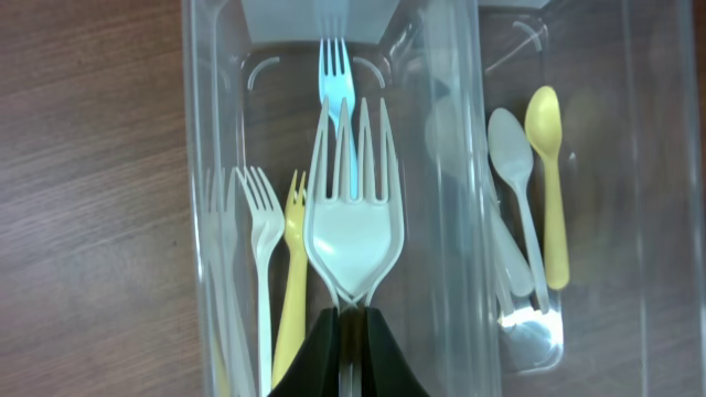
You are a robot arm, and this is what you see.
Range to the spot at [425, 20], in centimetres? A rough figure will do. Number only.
27
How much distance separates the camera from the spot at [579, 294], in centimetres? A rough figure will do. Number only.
30
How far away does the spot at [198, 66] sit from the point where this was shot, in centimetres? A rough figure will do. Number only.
24
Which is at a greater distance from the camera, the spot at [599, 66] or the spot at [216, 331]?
spot at [599, 66]
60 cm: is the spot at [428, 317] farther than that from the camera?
no
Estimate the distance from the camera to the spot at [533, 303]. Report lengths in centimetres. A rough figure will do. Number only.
29
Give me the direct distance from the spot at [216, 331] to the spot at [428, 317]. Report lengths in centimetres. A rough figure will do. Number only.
16
